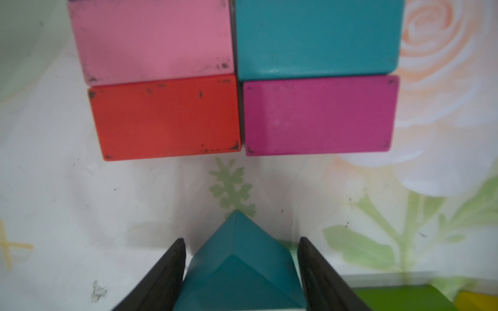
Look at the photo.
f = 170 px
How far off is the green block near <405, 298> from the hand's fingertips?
9.3 centimetres.
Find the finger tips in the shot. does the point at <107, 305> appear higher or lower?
Lower.
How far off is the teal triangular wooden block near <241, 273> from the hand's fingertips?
2.7 centimetres.
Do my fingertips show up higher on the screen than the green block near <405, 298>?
Yes.
